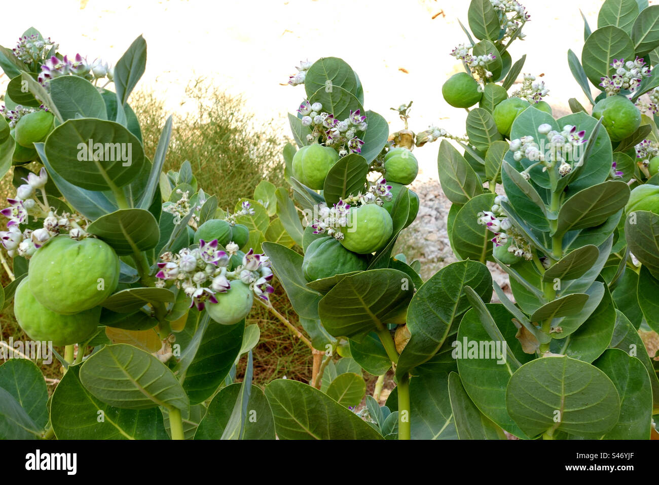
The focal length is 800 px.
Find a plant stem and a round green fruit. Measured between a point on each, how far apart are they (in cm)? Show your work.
Plant stem: pixel (404, 408), depth ≈ 92.8 cm
Round green fruit: pixel (73, 274), depth ≈ 73.5 cm
Gap across the image ≈ 35.9 cm
Depth gap = 92.8 - 73.5 = 19.3 cm
Distance = √(gap across the image² + depth gap²) = √(35.9² + 19.3²) = 40.8 cm
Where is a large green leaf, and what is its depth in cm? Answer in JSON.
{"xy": [488, 364], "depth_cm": 89.1}
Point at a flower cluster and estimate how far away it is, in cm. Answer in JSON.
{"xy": [213, 272], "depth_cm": 78.9}
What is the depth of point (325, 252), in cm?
89.8
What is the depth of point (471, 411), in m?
0.911
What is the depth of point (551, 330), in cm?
90.5
